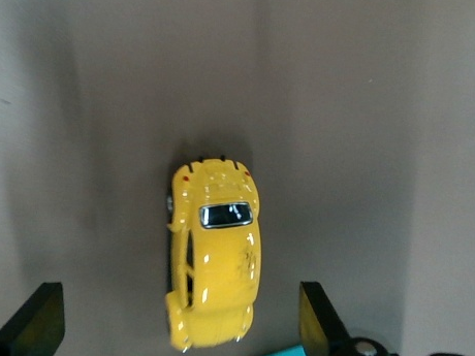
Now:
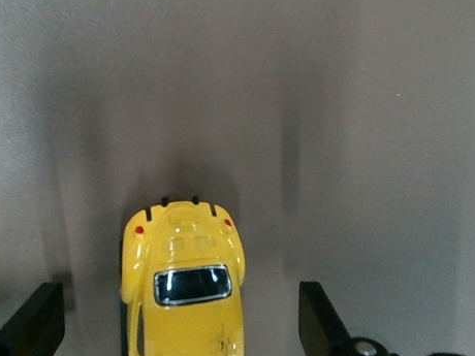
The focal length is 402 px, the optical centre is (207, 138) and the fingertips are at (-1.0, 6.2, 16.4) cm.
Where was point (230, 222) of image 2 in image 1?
[248, 173]
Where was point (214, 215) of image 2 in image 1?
[236, 168]
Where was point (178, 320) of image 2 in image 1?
[216, 239]
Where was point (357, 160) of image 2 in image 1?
[339, 129]
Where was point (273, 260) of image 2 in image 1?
[277, 203]
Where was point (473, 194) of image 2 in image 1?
[426, 156]
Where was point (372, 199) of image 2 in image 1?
[349, 159]
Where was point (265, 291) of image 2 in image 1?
[272, 228]
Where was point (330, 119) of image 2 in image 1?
[320, 98]
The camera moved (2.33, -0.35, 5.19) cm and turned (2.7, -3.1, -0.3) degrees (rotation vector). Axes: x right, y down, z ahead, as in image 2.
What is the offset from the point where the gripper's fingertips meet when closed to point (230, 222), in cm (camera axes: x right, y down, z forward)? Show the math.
Match in image 1: (248, 173)
Lens distortion: small
Corrected for the turn = (248, 173) rotated by (-2.7, 3.1, 0.3) degrees = (270, 193)
Disparity in x = 270 - 230 = 40 px
Pixels from centre = 270 - 207 = 63 px
Depth = (focal length × move right - pixels from centre × move ahead) / disparity = (402 × 2.33 - 63 × 5.19) / 40 = (936.66 - 326.97) / 40 = 609.69 / 40 = 15.2 cm
Right of the camera = (x - centre x) × depth / focal length = (230 - 207) × 15.2 / 402 = 0.9 cm
Down from the camera = (y - centre y) × depth / focal length = (222 - 138) × 15.2 / 402 = 3.2 cm
Offset = (right, down, depth) - fingertips = (0.9, 3.2, 15.2) - (-1.0, 6.2, 16.4) = (1.9, -3.0, -1.2) cm
Is that point where the fingertips would close? no
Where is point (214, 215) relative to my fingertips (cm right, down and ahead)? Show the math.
Match in image 1: (236, 168)
Lens distortion: small
Corrected for the turn = (236, 168) rotated by (-2.7, 3.1, 0.3) degrees = (258, 188)
Disparity in x = 258 - 214 = 44 px
Pixels from centre = 258 - 207 = 51 px
Depth = (focal length × move right - pixels from centre × move ahead) / disparity = (402 × 2.33 - 51 × 5.19) / 44 = (936.66 - 264.69) / 44 = 671.97 / 44 = 15.3 cm
Right of the camera = (x - centre x) × depth / focal length = (214 - 207) × 15.3 / 402 = 0.3 cm
Down from the camera = (y - centre y) × depth / focal length = (215 - 138) × 15.3 / 402 = 2.9 cm
Offset = (right, down, depth) - fingertips = (0.3, 2.9, 15.3) - (-1.0, 6.2, 16.4) = (1.3, -3.3, -1.1) cm
Is that point where the fingertips would close? no
